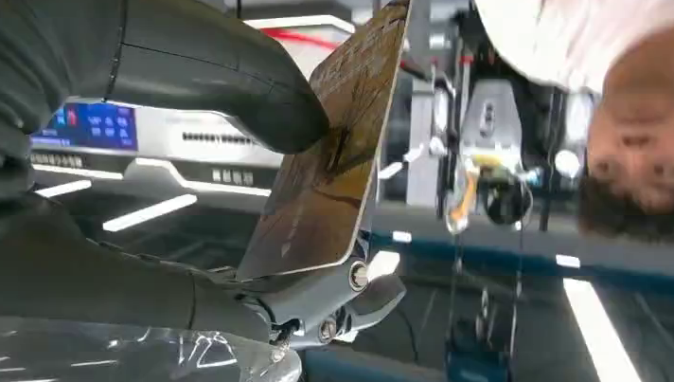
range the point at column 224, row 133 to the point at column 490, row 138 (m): 4.85
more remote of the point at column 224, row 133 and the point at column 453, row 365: point at column 224, row 133
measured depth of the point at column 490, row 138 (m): 1.69
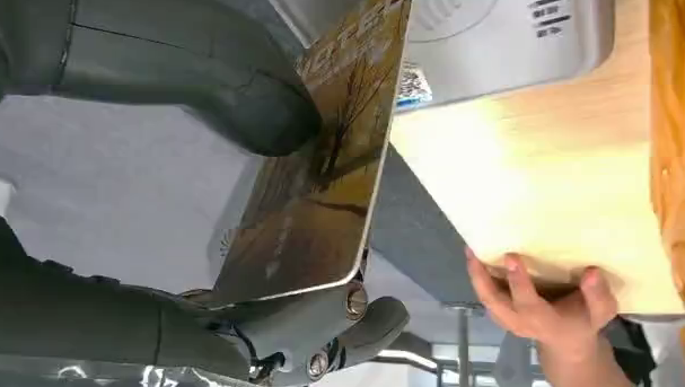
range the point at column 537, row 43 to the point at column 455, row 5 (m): 0.03
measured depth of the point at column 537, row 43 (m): 0.14
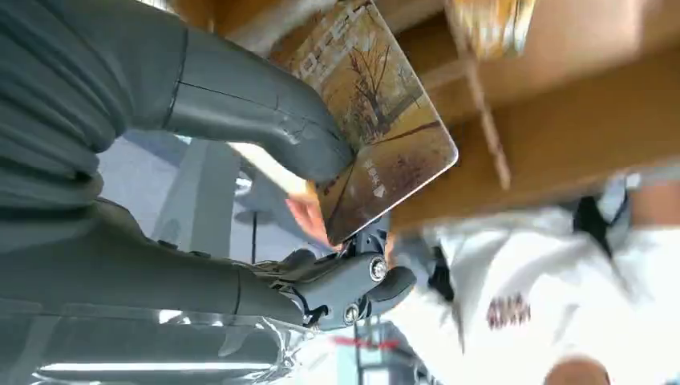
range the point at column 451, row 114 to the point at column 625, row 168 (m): 0.09
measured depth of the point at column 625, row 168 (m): 0.17
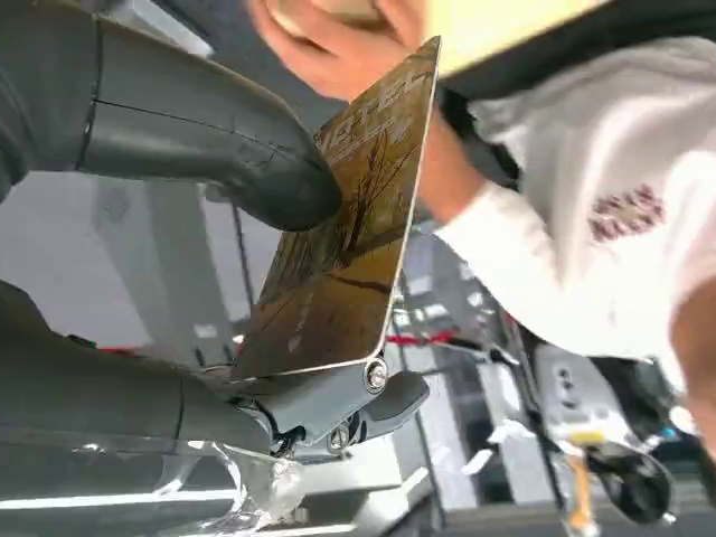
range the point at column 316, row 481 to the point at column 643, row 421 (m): 4.54
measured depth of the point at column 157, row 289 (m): 1.05
